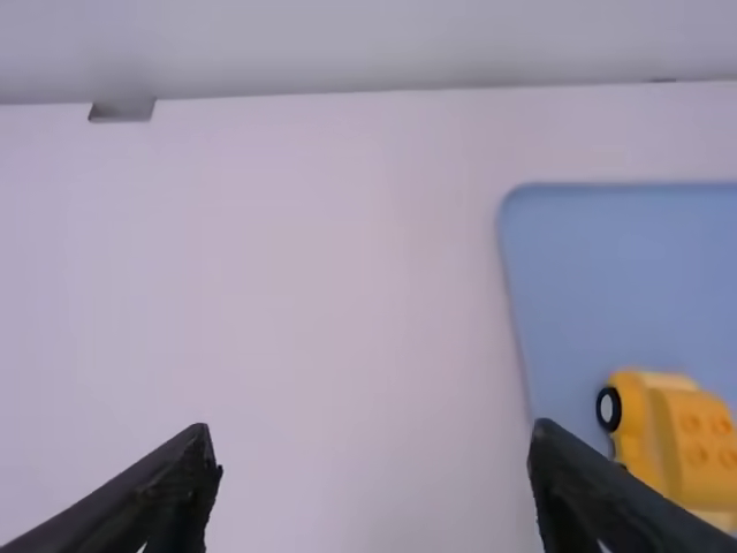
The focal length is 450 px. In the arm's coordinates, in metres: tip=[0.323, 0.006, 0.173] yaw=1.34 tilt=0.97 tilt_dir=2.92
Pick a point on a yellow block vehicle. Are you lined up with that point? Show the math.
Yellow block vehicle: pixel (691, 445)
Where the gripper would land if lowered straight down: (381, 507)
Offset right in the image: about 0.165 m
Offset up in the image: about 0.024 m
Image right, in the arm's axes = (cos(yaw), sin(yaw)) = (cos(1.34), sin(1.34)) = (0.229, 0.973)
Image up, in the arm's axes = (-sin(yaw), cos(yaw)) = (-0.973, 0.229)
Move = offset right * image right + offset up * image up = 0.165 * (0.229, 0.973) + 0.024 * (-0.973, 0.229) = (0.014, 0.166) m
New position = tip + move = (0.323, 0.006) + (0.014, 0.166) = (0.337, 0.172) m
Length of the move = sqrt(0.014^2 + 0.166^2) = 0.167 m
Lined up (within 0.02 m)? 0.167 >= 0.02, so no
